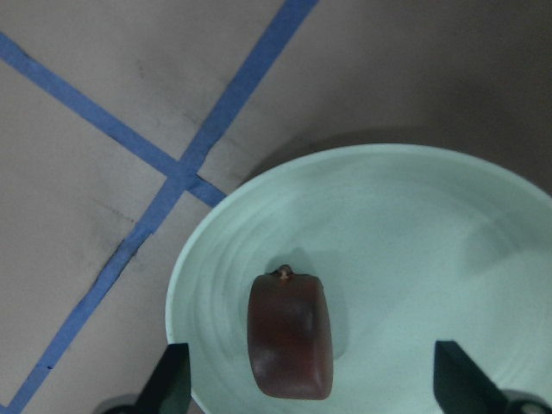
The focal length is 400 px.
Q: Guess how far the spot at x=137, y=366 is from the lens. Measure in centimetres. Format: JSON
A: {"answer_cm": 24.5}
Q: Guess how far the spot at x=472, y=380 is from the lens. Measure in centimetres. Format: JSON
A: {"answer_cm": 11.7}
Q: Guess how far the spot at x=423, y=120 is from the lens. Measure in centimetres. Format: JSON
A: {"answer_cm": 16.6}
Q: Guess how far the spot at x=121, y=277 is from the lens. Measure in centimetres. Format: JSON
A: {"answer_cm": 21.9}
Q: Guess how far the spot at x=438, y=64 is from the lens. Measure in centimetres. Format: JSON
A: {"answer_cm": 15.7}
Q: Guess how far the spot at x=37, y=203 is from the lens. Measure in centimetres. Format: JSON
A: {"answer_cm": 20.6}
